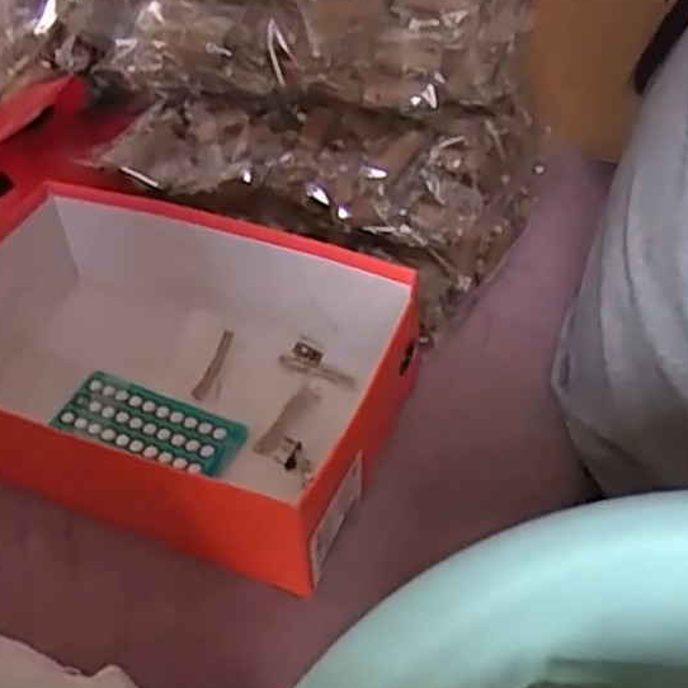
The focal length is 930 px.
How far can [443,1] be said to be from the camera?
2.161 ft

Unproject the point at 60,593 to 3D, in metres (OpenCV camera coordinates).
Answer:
(-0.172, 0.150, 0.564)

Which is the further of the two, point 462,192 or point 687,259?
point 462,192

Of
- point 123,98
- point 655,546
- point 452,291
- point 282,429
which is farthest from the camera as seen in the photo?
point 123,98

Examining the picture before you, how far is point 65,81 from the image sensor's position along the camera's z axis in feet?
2.405

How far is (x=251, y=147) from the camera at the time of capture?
2.231 feet

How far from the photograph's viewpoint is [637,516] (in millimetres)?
342

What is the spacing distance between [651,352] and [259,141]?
0.313 meters

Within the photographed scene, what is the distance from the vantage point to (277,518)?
48.6 cm

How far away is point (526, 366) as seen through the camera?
699 millimetres

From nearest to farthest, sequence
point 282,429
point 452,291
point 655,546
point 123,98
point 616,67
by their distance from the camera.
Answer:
point 655,546 < point 282,429 < point 452,291 < point 123,98 < point 616,67

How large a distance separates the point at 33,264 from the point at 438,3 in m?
0.353

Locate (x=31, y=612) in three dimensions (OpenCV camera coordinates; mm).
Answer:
(-188, 161, 561)

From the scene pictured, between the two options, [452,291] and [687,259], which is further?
[452,291]

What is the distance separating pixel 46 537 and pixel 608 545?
0.366 metres

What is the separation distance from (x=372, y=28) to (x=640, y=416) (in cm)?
32.5

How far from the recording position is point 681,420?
21.97 inches

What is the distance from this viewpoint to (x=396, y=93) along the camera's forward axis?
2.124 feet

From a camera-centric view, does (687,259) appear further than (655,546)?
Yes

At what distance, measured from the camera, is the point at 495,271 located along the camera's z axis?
729 millimetres

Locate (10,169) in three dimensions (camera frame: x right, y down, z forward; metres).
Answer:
(-0.263, -0.138, 0.723)

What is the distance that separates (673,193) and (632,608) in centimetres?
25.4

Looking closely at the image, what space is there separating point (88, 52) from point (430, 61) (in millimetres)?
310
